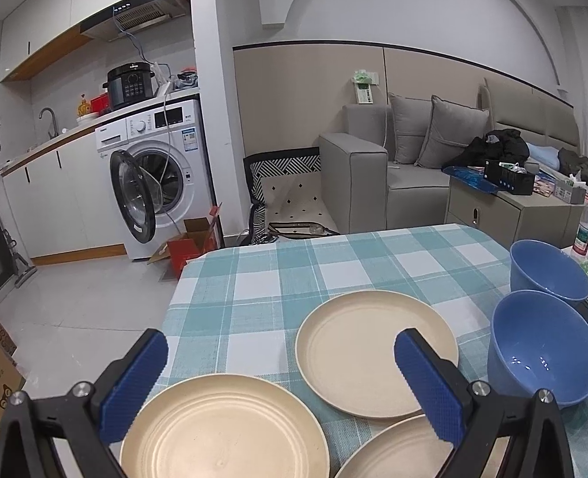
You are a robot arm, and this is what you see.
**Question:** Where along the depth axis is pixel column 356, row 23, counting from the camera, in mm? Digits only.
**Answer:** 1442

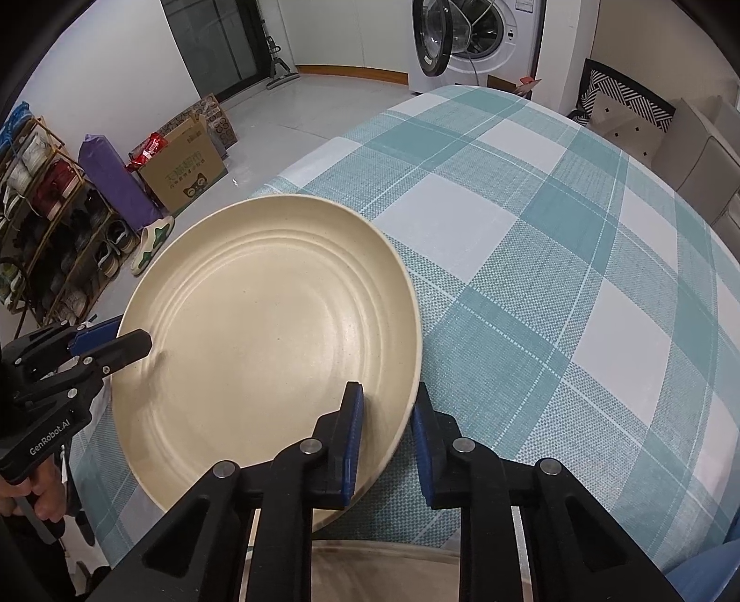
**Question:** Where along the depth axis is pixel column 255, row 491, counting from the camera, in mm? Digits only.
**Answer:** 61

